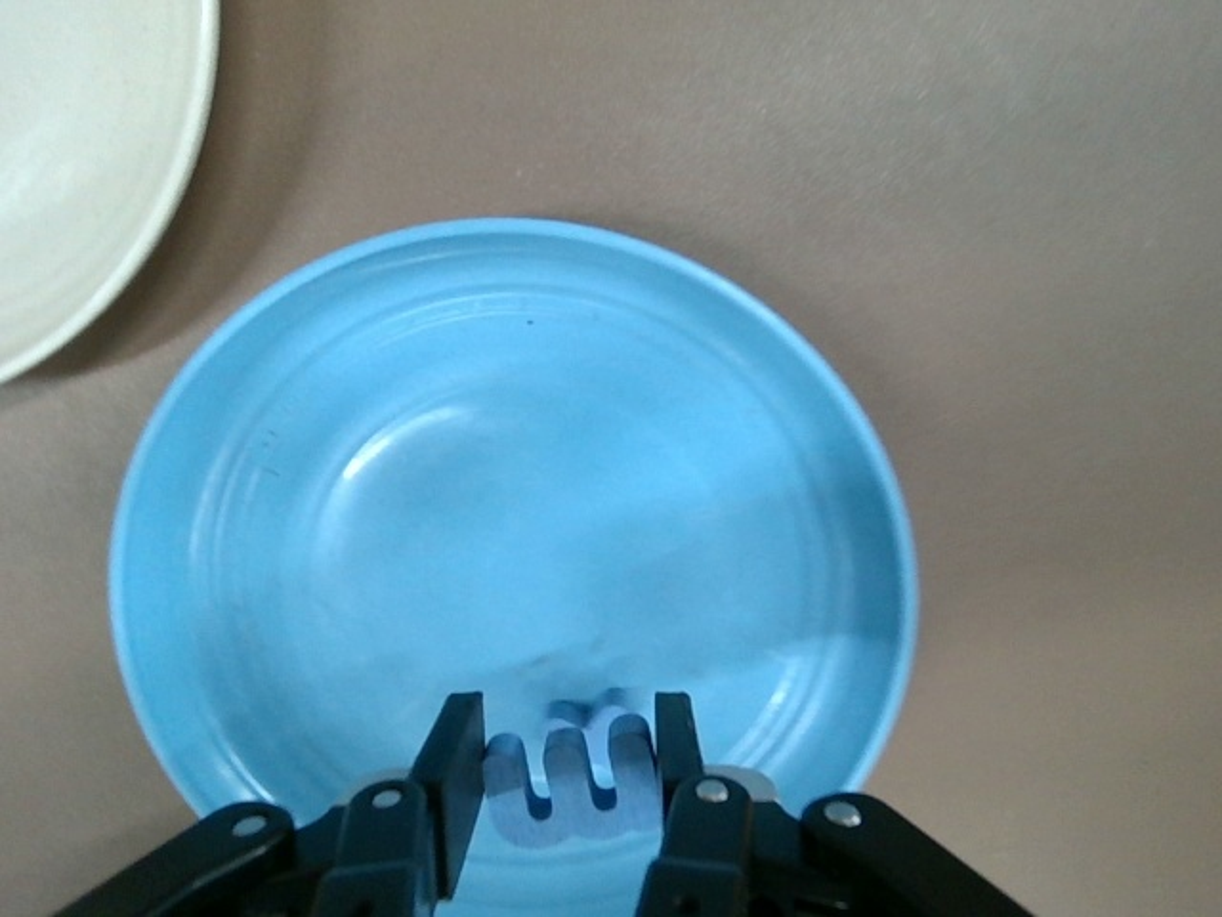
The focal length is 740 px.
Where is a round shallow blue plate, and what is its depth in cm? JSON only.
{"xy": [287, 497], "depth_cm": 19.6}
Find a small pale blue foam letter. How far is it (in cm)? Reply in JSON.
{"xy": [568, 761], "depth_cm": 14.9}
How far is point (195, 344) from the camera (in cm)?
19.2
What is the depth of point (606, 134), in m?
0.182
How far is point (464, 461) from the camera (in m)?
0.196
